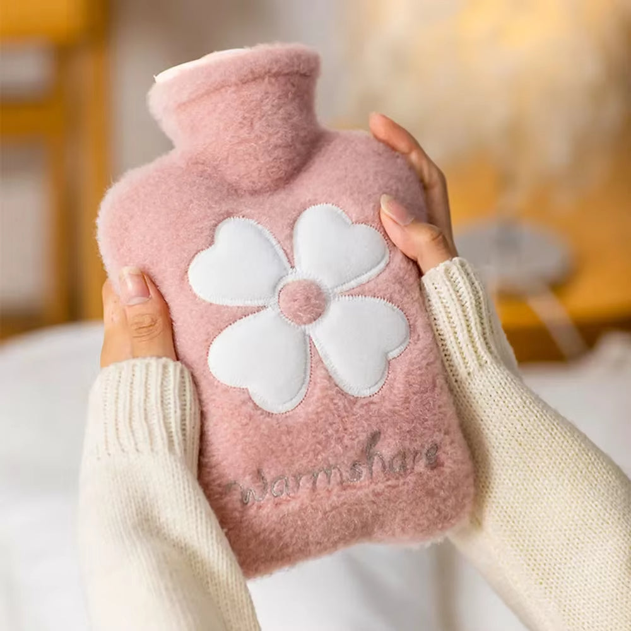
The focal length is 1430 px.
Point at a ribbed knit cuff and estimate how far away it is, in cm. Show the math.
Location: (464, 318)
Edges: (440, 265), (485, 363)
Span in the image = √((485 − 440)² + (363 − 265)²) = 108 px
True span ≈ 5.1 cm
Distance from the camera = focal length × true span / span in the image = 1430 × 5.1 / 108 = 67.5 cm
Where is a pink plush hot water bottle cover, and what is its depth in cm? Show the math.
Location: (291, 313)
Edges: (207, 56), (366, 537)
Span in the image = √((366 − 207)² + (537 − 56)²) = 507 px
True span ≈ 22.4 cm
Distance from the camera = focal length × true span / span in the image = 1430 × 22.4 / 507 = 63.2 cm
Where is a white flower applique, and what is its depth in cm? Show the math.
Location: (300, 306)
Edges: (192, 260), (400, 351)
Span in the image = √((400 − 192)² + (351 − 260)²) = 227 px
True span ≈ 10.1 cm
Distance from the camera = focal length × true span / span in the image = 1430 × 10.1 / 227 = 63.6 cm
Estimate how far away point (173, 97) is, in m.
0.648
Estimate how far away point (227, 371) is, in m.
0.616
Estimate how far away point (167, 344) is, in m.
0.629
